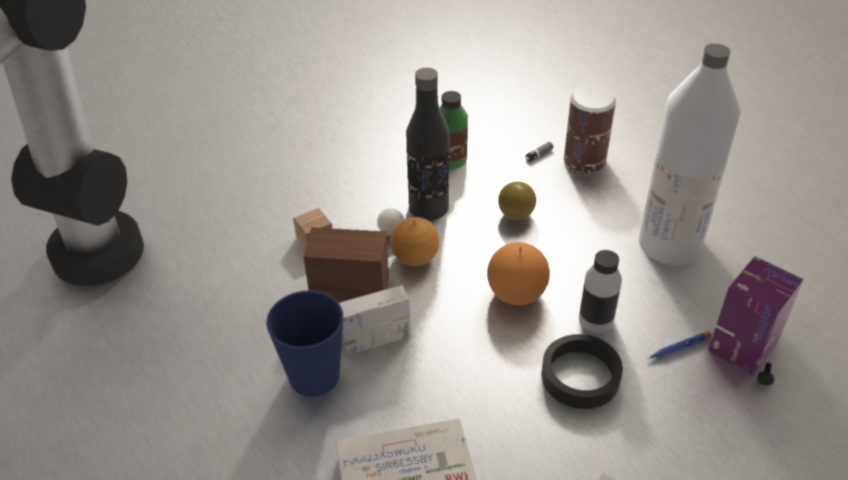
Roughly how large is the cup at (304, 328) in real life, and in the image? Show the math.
Real size ≈ 12.5 cm
Opposite edges: (304, 291), (304, 395)
Size in pixels = 395 - 291 = 104 px
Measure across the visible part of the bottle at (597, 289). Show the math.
Real size ≈ 4.5 cm
Opposite edges: (583, 287), (619, 294)
Size in pixels = √((619 - 583)² + (294 - 287)²) = 37 px
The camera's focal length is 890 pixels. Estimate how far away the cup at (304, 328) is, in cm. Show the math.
Distance from the camera = focal length × real size / size in pixels = 890 × 12.5 / 104 = 107.0 cm
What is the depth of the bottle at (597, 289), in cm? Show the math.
Distance from the camera = focal length × real size / size in pixels = 890 × 4.5 / 37 = 108.2 cm
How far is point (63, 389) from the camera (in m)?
1.082
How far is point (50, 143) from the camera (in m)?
1.076
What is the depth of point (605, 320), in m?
1.118
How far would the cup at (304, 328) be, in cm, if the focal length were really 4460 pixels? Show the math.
Distance from the camera = focal length × real size / size in pixels = 4460 × 12.5 / 104 = 536.1 cm
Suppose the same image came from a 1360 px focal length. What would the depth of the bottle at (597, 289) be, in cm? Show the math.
Distance from the camera = focal length × real size / size in pixels = 1360 × 4.5 / 37 = 165.4 cm
